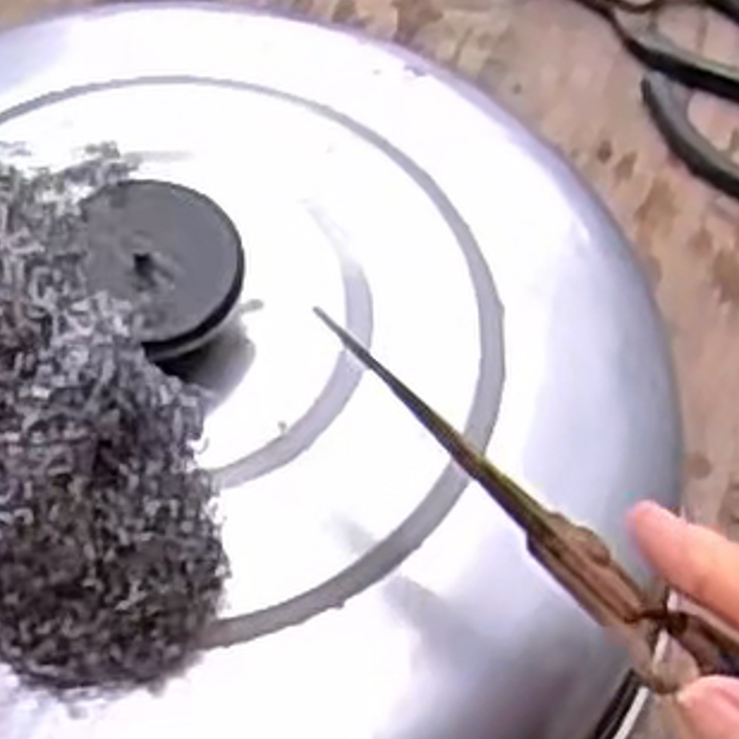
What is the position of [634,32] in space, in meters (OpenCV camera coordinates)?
(0.093, -0.118, 0.583)

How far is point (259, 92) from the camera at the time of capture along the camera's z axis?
0.470 metres

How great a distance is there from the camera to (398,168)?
45.8cm

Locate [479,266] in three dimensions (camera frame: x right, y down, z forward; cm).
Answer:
(2.9, -2.7, 44.5)

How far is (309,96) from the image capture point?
47.5 cm

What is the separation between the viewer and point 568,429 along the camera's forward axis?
0.420 m

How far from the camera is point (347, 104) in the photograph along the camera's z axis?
0.474 meters

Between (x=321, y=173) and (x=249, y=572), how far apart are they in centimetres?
11.0

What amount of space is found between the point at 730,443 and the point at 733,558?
6.37 inches

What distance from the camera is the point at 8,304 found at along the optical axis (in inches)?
13.56

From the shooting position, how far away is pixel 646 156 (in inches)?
22.06

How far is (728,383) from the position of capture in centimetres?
51.6

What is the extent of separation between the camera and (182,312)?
15.51 inches

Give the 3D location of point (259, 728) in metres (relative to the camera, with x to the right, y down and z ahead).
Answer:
(-0.031, 0.101, 0.468)
